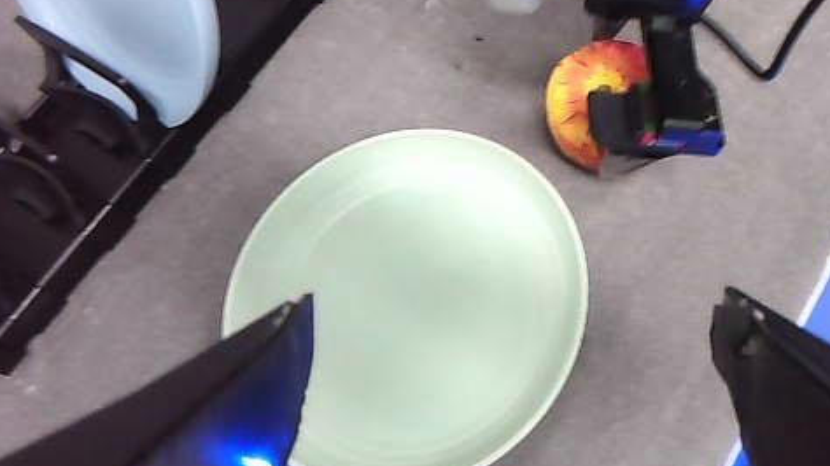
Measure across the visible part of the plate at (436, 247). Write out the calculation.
True size: about 19.7 cm
Edges: (337, 153), (491, 461)
Apparent size = sqrt((491 - 337)^2 + (461 - 153)^2) = 344 px
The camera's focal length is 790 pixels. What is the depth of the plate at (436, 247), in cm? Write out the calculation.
Distance from the camera = focal length * true size / apparent size = 790 * 19.7 / 344 = 45.2 cm
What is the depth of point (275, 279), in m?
0.46
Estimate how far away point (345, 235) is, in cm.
47.3
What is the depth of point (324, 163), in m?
0.47
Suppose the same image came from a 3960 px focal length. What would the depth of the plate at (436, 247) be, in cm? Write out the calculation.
Distance from the camera = focal length * true size / apparent size = 3960 * 19.7 / 344 = 226.8 cm
